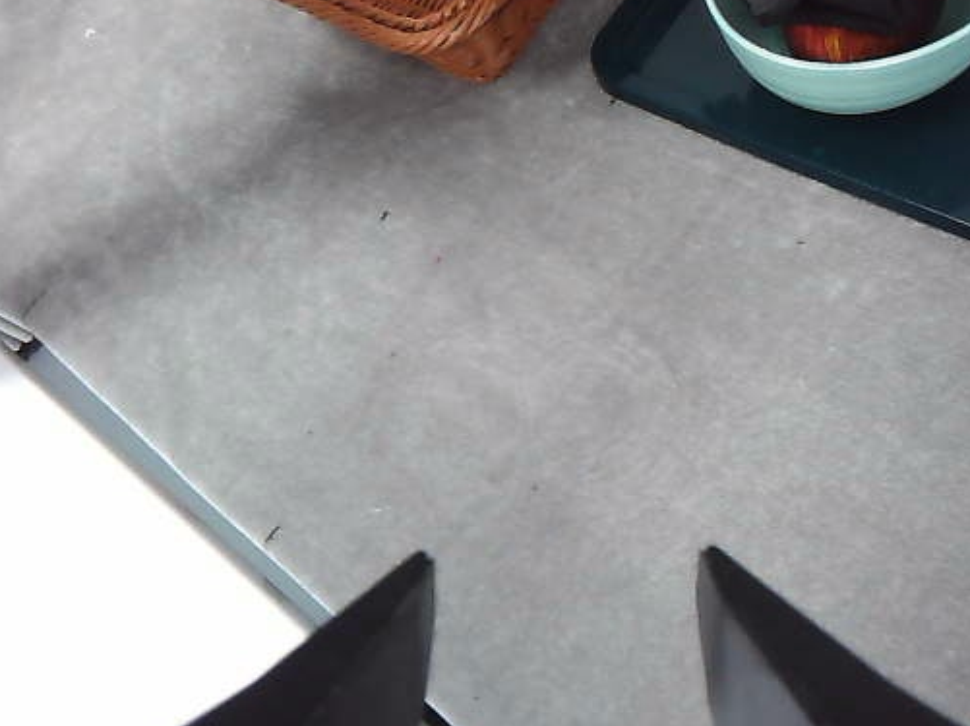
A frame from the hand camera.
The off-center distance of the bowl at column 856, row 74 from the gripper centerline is ten centimetres right.
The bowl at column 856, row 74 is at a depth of thirty centimetres.
